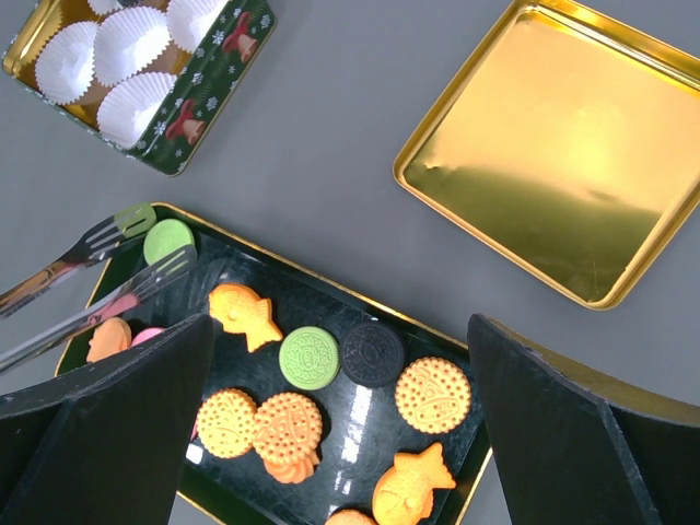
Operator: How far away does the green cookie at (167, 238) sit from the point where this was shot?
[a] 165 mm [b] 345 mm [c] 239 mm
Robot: b
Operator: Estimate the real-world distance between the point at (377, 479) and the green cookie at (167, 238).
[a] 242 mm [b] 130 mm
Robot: a
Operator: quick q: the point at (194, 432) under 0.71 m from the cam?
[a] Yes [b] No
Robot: a
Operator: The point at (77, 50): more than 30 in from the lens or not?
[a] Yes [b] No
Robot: b
